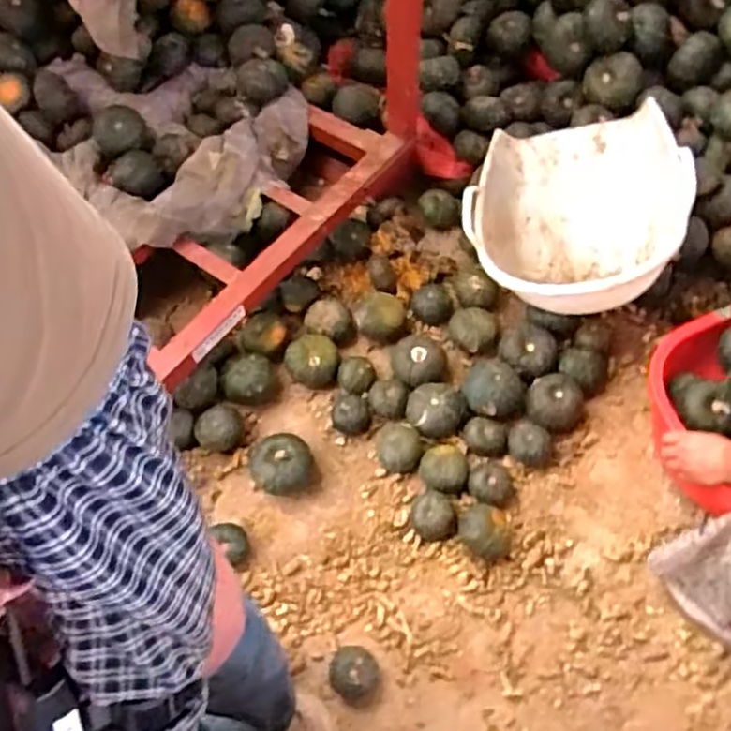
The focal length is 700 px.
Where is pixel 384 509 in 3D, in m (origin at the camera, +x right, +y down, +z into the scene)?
(0.035, 0.260, 1.260)

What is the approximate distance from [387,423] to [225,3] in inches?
39.37

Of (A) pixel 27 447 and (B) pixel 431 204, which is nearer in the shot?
(A) pixel 27 447

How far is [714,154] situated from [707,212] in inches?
5.04

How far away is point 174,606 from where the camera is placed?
32.0cm

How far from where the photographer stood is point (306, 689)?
1.118 m

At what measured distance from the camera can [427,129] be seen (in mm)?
1551

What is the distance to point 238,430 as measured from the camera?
1.310 meters

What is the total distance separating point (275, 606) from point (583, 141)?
103.6cm

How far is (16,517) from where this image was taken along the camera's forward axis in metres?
0.241

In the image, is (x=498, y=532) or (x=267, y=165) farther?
(x=267, y=165)

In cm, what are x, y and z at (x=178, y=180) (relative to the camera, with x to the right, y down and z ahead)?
(-38.3, -37.9, 142.9)

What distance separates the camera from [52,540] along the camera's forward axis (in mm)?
250

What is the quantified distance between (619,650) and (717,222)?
2.584 ft

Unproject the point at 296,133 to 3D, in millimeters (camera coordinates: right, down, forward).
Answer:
(-154, -517, 1555)

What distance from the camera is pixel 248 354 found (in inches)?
53.68

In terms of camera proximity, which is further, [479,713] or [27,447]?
[479,713]

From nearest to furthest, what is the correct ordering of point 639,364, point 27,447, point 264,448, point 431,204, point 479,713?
point 27,447 < point 479,713 < point 264,448 < point 639,364 < point 431,204

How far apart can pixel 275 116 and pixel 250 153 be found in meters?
0.133

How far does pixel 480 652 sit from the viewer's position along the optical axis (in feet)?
3.695

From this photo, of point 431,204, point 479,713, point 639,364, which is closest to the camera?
point 479,713

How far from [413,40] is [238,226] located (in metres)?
0.502

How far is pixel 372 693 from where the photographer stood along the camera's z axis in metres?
1.114
